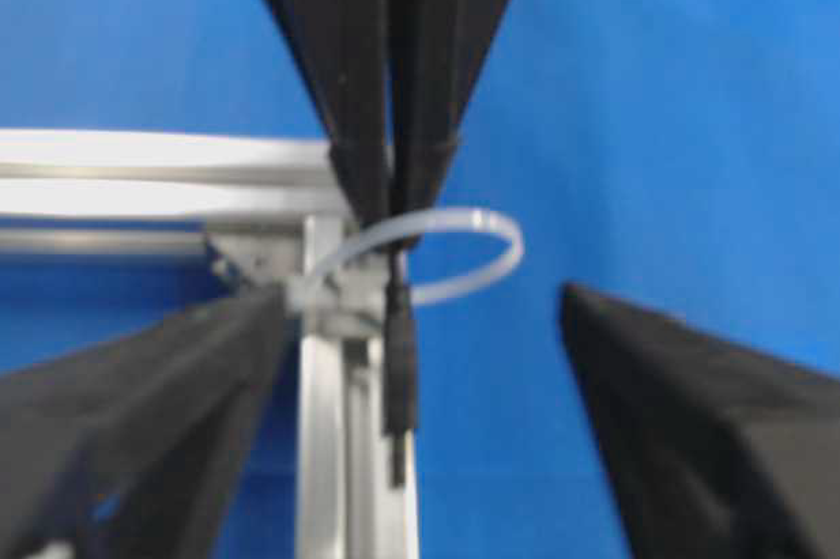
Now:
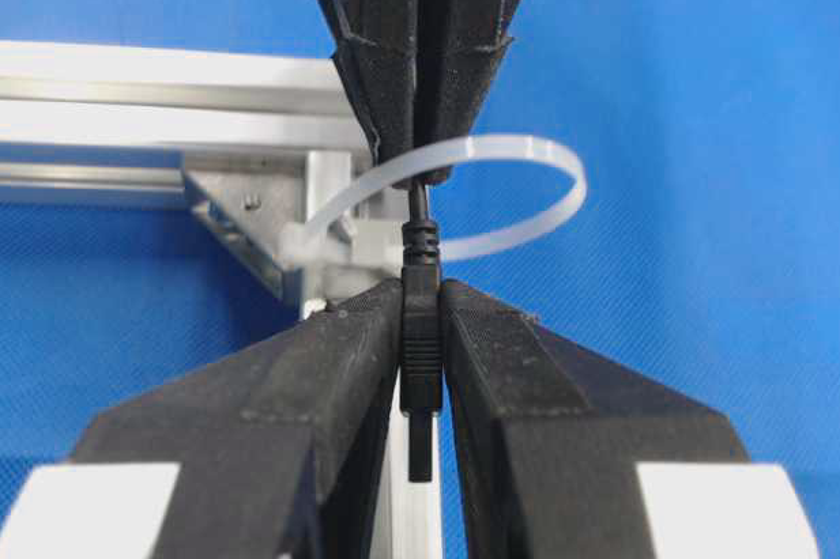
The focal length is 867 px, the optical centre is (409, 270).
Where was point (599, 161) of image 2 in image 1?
[553, 226]
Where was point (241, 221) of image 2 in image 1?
[251, 275]
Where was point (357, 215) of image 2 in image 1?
[347, 269]
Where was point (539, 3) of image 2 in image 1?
[503, 93]
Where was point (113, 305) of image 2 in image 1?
hidden
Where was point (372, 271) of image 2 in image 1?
[359, 316]
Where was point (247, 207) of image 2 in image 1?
[256, 263]
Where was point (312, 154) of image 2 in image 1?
[309, 220]
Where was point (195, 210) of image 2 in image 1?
[213, 266]
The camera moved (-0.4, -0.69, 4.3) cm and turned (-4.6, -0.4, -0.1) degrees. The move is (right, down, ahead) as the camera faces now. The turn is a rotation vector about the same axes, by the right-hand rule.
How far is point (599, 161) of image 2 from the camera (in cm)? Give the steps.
Match in image 1: (553, 226)
Lens distortion: small
Corrected for the turn = (553, 226) rotated by (4.6, 0.4, 0.1) degrees = (560, 156)
Parallax in x = 560 - 599 = -39 px
Pixels from centre = 560 - 409 = 151 px
Depth = (focal length · move right - pixels from centre · move ahead) / parallax = (867 · (-0.4) - 151 · 4.3) / (-39) = (-346.8 - 649.3) / (-39) = -996.1 / (-39) = 25.5 cm
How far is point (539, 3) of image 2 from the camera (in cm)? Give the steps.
Match in image 1: (503, 93)
Lens distortion: small
Corrected for the turn = (503, 93) rotated by (4.6, 0.4, 0.1) degrees = (511, 19)
Parallax in x = 511 - 539 = -28 px
Pixels from centre = 511 - 409 = 102 px
Depth = (focal length · move right - pixels from centre · move ahead) / parallax = (867 · (-0.4) - 102 · 4.3) / (-28) = (-346.8 - 438.6) / (-28) = -785.4 / (-28) = 28.1 cm
